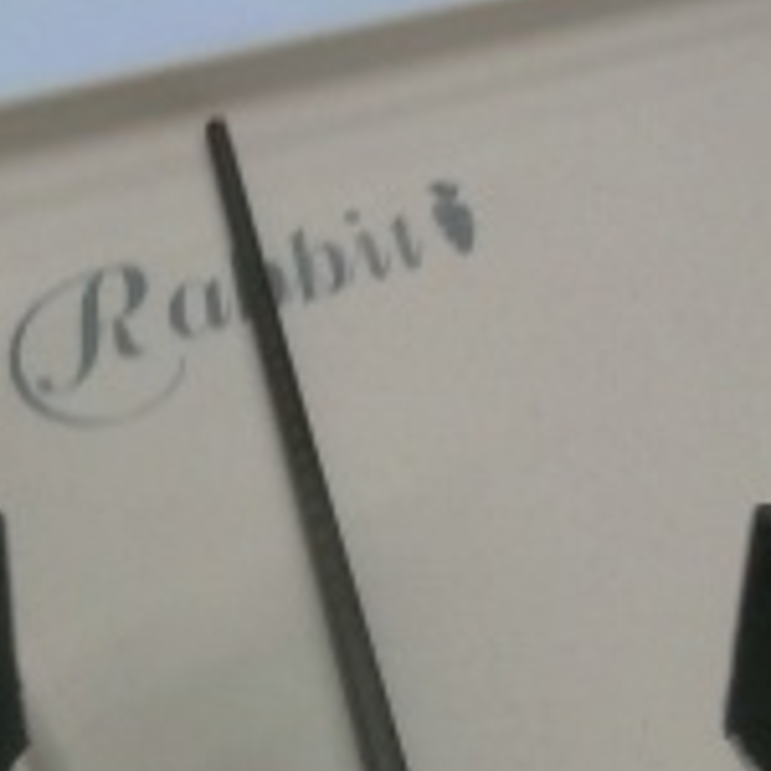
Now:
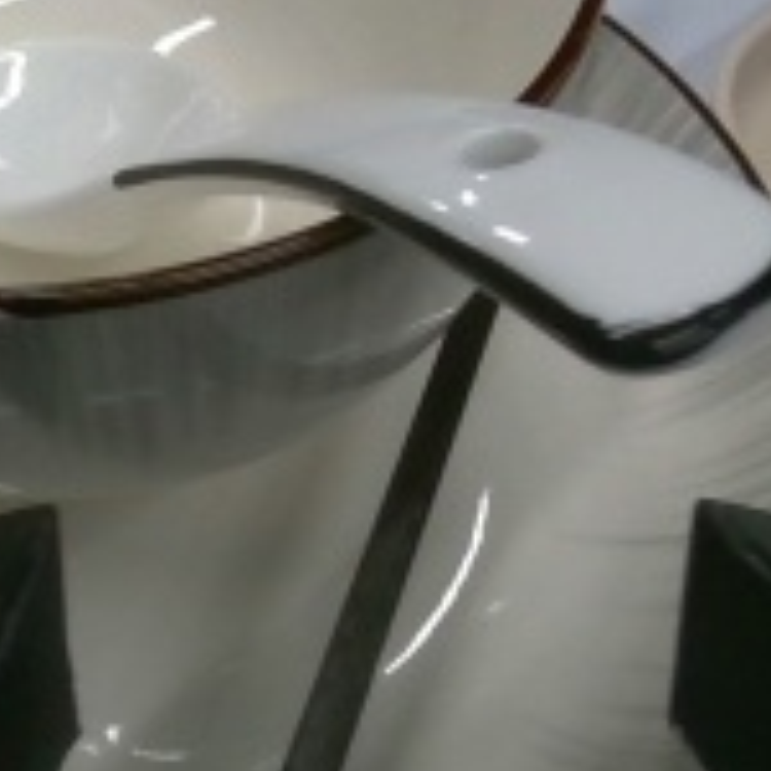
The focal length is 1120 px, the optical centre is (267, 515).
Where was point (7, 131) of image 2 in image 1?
out of view
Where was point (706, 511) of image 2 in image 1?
on the gripper
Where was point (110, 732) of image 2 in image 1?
out of view
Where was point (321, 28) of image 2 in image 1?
out of view
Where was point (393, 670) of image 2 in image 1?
out of view
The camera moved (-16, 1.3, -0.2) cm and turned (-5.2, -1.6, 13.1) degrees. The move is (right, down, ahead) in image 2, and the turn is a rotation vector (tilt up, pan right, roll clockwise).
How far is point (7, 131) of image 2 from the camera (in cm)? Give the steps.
In image 1: out of view, so can't triangulate
Estimated depth ~ 15.4 cm
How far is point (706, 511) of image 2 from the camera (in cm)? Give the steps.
In image 1: it moves with the camera, so can't triangulate
Estimated depth ~ 9.2 cm
